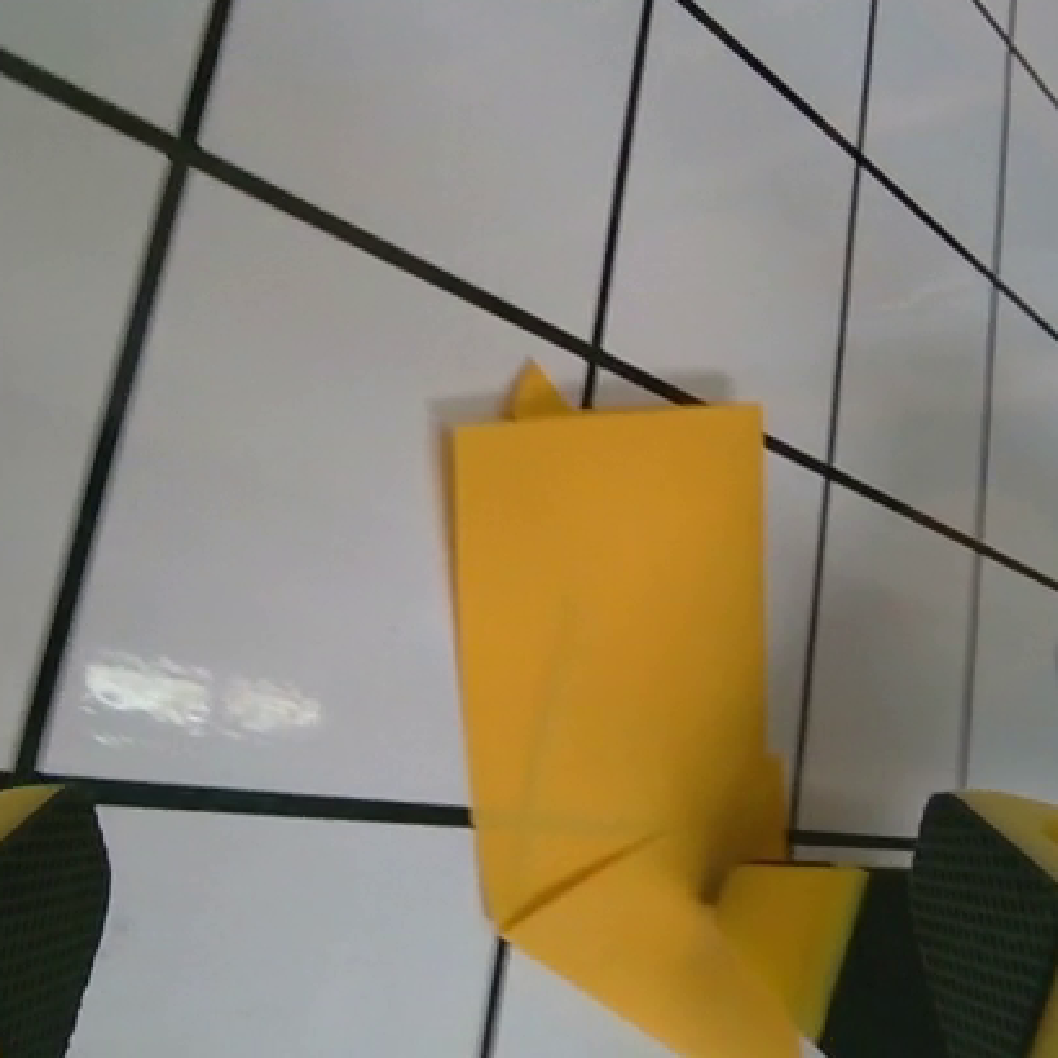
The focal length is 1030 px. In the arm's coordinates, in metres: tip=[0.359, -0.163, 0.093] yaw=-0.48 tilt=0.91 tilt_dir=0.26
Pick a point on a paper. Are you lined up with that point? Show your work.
Paper: at (616, 666)
Going straight down, the gripper lands at: (129, 731)
Gap right in the picture ≈ 0.109 m
Gap up in the picture ≈ 0.003 m
Picture right, in the arm's axes = (cos(yaw), sin(yaw)) = (cos(-0.48), sin(-0.48)) = (0.887, -0.462)
Picture up, in the arm's axes = (-sin(yaw), cos(yaw)) = (0.462, 0.887)
Move = gap right · picture right + gap up · picture up = 0.109 · (0.887, -0.462) + 0.003 · (0.462, 0.887) = (0.098, -0.048) m
New position = tip + move = (0.359, -0.163) + (0.098, -0.048) = (0.457, -0.211) m
Distance to move = √(0.098² + (-0.048)²) = 0.109 m
Lined up (within 0.02 m)? 0.109 ≥ 0.02, so no
